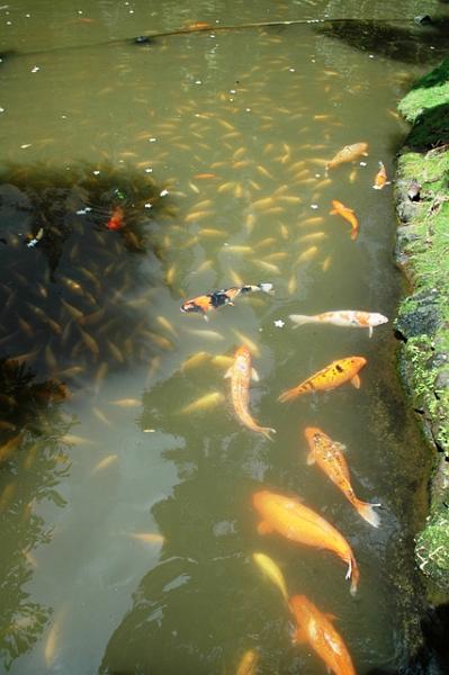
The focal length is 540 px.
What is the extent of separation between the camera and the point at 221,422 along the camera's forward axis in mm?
4574

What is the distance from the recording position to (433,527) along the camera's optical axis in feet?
12.2

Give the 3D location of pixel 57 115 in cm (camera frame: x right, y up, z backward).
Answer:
(-287, 383, -938)

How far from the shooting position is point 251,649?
10.8 ft

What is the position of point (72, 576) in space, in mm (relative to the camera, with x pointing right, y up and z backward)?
(-1026, -1615, -3674)

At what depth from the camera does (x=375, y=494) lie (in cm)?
407

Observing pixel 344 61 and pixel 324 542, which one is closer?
pixel 324 542

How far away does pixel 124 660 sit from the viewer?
3.29 meters

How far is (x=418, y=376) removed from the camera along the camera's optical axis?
4.78 metres

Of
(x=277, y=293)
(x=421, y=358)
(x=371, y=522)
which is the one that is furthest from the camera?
(x=277, y=293)

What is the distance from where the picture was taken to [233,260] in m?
6.38

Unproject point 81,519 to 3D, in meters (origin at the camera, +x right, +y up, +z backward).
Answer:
(-1.04, -1.33, -3.97)

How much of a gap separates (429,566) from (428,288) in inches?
112

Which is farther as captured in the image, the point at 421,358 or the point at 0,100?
the point at 0,100

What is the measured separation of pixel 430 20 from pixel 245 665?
592 inches

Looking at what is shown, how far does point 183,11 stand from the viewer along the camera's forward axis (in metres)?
13.6

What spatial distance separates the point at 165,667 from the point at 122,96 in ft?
30.9

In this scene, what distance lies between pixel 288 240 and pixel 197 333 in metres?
2.02

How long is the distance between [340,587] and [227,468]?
1.18 meters

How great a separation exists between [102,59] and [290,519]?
35.1 feet

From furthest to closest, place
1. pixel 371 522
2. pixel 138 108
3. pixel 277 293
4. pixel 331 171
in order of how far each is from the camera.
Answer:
pixel 138 108
pixel 331 171
pixel 277 293
pixel 371 522

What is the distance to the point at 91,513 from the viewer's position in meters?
4.01

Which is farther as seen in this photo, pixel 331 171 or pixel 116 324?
pixel 331 171
